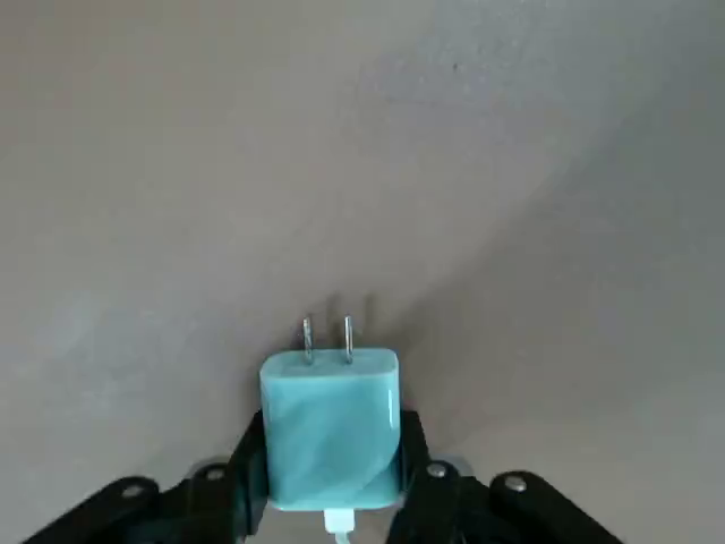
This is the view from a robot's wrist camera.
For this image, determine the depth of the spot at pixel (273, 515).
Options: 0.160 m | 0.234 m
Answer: 0.160 m
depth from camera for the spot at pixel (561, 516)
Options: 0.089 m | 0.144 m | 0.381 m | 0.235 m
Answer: 0.089 m
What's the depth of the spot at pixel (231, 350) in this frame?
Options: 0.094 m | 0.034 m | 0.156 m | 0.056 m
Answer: 0.156 m
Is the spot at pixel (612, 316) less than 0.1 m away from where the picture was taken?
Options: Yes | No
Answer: No
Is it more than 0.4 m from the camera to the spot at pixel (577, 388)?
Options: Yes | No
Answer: No
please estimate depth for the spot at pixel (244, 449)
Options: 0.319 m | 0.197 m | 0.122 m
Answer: 0.122 m
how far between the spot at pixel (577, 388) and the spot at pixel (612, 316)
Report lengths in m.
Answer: 0.028 m
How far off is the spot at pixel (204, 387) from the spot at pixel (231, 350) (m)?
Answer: 0.017 m
